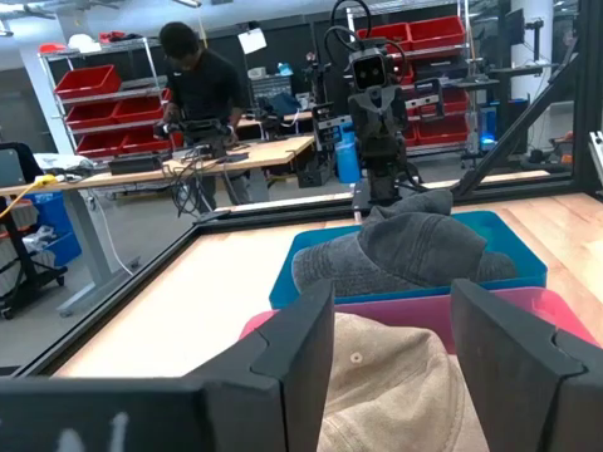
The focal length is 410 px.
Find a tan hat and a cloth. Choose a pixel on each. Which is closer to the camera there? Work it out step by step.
Tan hat: pixel (400, 408), depth ≈ 23.8 cm
Cloth: pixel (413, 250), depth ≈ 38.6 cm
Depths: 23.8 < 38.6
Closer to the camera: tan hat
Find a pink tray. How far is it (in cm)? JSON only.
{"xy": [422, 313], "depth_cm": 35.0}
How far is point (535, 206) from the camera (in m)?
0.742
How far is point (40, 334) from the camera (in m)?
2.404
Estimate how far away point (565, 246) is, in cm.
56.9
